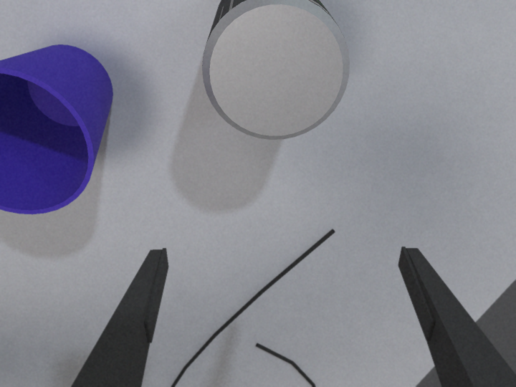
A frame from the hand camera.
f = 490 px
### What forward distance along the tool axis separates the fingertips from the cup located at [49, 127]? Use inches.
7.5 inches.

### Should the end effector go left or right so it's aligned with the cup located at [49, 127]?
I'm going with left.

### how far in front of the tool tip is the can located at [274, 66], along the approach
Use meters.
That'd be 0.097 meters.

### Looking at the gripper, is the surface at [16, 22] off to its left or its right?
Left.

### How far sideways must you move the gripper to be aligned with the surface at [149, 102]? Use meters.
It's 0.089 meters left.

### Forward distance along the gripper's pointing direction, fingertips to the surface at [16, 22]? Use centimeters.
Around 20.6 centimeters forward.

